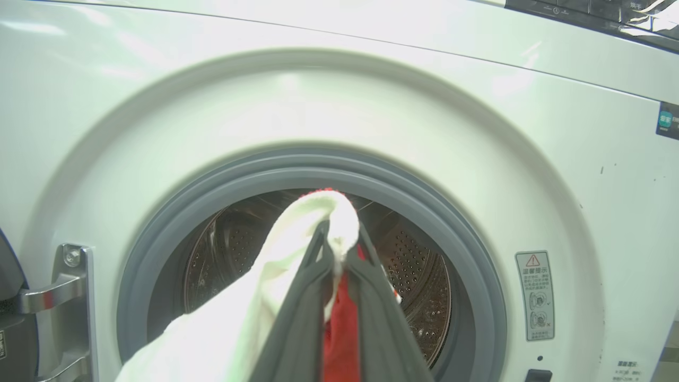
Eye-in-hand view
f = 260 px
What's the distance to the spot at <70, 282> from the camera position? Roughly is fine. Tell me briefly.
Estimated at 7 inches.
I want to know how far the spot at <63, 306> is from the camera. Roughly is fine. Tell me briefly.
Looks like 7 inches.
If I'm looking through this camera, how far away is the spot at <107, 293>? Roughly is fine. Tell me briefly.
I'd say 7 inches.
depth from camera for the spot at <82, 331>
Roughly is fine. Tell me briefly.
I'd estimate 8 inches.
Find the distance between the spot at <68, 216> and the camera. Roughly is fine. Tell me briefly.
The depth is 7 inches.
